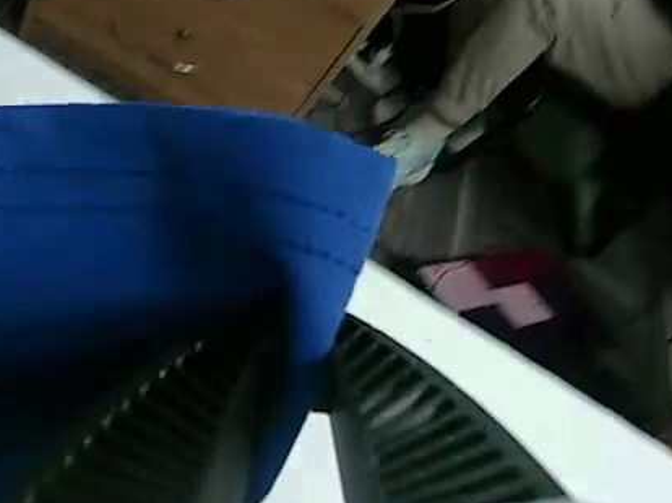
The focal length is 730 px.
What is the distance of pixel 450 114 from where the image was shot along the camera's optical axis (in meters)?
1.619

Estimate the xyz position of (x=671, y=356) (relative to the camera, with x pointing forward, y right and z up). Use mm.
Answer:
(2059, 934, -291)

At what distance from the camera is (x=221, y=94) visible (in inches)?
58.39

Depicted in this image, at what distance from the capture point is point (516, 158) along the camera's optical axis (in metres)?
2.040

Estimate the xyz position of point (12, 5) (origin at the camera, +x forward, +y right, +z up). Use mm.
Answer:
(1510, -674, 512)

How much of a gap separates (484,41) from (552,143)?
57.1 cm

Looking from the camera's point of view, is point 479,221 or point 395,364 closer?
point 395,364

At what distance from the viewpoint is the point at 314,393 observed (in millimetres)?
133

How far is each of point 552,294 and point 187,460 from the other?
1846mm

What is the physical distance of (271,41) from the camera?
1.375 metres

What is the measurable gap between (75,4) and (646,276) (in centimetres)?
173.7

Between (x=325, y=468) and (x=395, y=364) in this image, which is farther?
(x=325, y=468)

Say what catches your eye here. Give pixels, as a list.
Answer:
- blue shirt (54,242)

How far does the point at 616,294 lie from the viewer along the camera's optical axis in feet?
6.794

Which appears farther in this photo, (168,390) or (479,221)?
(479,221)

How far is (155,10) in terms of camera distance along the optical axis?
4.528 ft

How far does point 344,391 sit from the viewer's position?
4.36 inches
